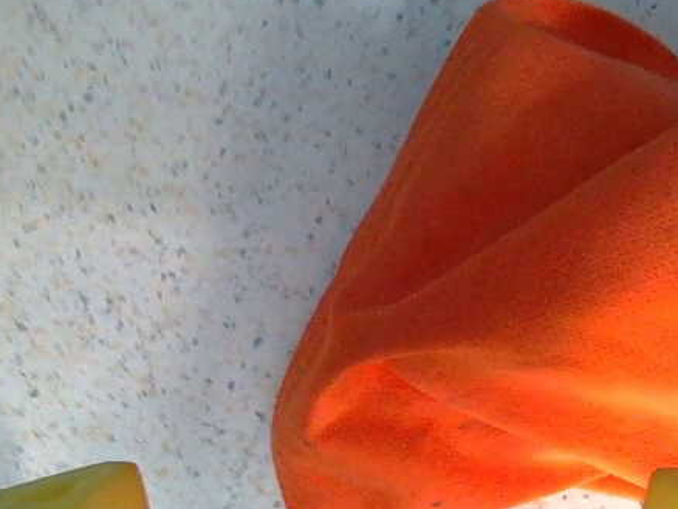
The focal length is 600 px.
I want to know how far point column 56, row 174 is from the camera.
approx. 23.9 centimeters
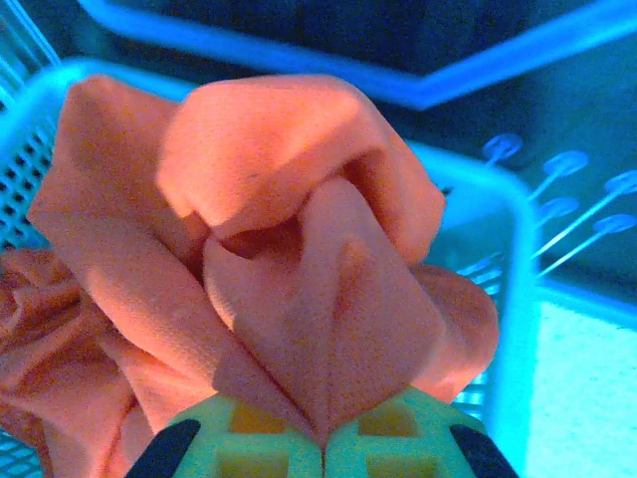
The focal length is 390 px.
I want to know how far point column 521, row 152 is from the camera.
approx. 22.6 centimeters
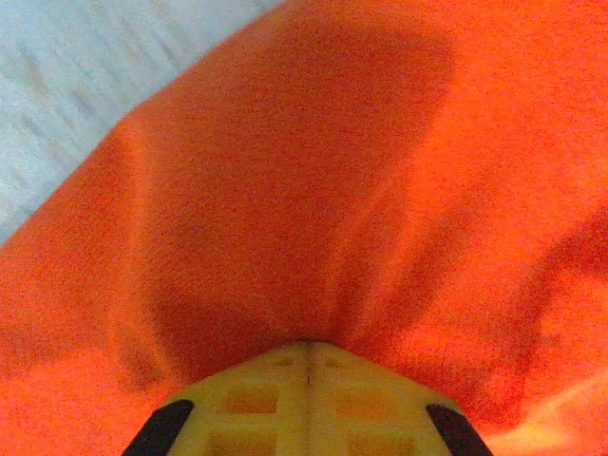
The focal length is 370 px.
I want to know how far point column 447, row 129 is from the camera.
approx. 7.7 centimeters
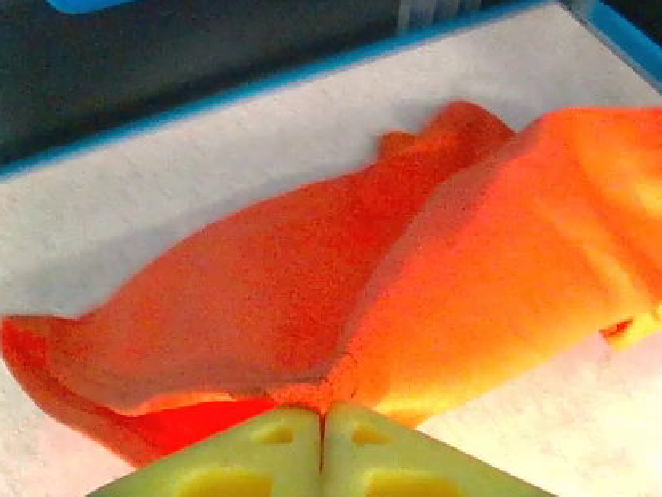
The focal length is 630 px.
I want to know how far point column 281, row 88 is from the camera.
approx. 69.7 centimeters
